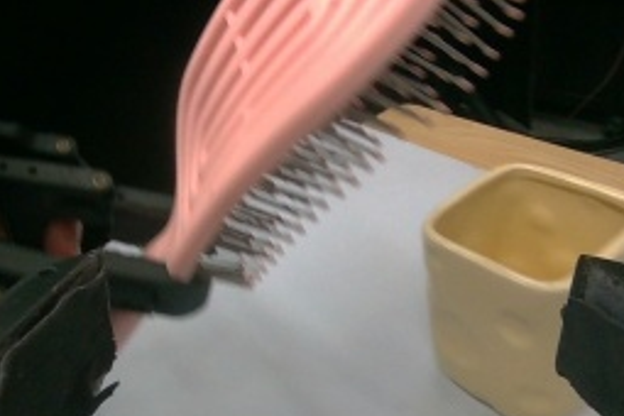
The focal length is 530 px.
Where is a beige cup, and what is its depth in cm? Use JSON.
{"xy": [532, 219], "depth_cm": 29.8}
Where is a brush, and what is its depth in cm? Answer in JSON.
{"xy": [336, 37], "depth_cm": 10.7}
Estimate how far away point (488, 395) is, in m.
0.287
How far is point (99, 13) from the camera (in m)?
0.990
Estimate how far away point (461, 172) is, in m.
0.493
